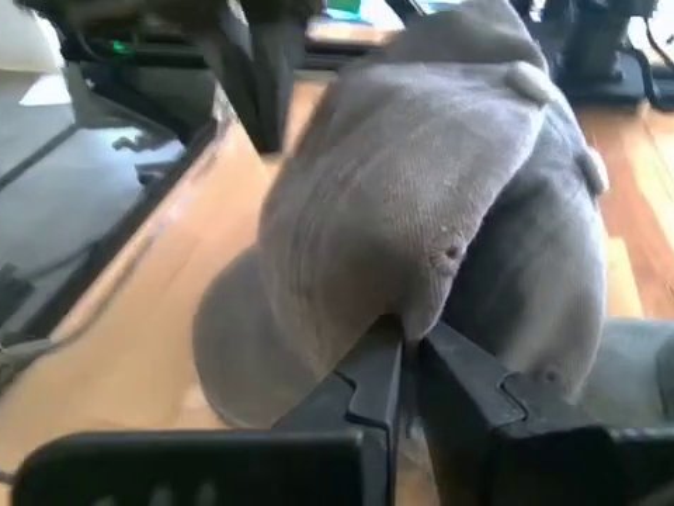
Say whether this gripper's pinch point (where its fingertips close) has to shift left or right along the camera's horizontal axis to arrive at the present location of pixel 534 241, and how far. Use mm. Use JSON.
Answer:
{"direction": "right", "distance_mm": 36}

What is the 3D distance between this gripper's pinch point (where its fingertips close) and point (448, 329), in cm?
1.6

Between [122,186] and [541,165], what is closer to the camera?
[541,165]

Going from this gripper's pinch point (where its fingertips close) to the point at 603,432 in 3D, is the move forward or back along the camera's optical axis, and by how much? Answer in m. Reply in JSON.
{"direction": "back", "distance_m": 0.072}

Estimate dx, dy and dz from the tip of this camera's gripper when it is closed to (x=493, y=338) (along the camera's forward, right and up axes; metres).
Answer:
(0.013, 0.025, -0.004)

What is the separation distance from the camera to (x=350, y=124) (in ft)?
0.424

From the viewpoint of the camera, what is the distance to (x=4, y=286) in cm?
27.1

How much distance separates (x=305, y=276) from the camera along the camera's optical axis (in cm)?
12.2

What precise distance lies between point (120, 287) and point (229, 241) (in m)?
0.079

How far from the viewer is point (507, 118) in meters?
0.116

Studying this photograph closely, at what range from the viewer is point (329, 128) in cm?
13.5

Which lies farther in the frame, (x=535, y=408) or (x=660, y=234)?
(x=660, y=234)

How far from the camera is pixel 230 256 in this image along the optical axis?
1.086 ft

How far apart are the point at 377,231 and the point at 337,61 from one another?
1.552 feet

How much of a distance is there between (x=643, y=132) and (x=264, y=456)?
50.4cm

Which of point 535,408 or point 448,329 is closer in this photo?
point 535,408

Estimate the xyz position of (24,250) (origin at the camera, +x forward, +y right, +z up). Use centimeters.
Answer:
(159.5, -105.0, 0.7)

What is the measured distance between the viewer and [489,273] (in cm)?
12.2

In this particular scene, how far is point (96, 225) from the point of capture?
1661 mm

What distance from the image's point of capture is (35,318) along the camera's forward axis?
0.288 meters

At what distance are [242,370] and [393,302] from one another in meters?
0.176

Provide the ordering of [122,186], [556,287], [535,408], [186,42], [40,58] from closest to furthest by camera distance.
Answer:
[535,408]
[556,287]
[186,42]
[122,186]
[40,58]

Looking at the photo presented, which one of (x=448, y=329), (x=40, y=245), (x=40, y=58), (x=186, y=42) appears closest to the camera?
(x=448, y=329)

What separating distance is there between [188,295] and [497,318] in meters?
0.233

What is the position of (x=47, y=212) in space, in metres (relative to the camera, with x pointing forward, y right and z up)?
(1.736, -1.063, 0.147)

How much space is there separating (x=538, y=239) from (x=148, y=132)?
134.9cm

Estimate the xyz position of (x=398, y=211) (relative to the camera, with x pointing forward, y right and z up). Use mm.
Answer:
(102, 14, 9)
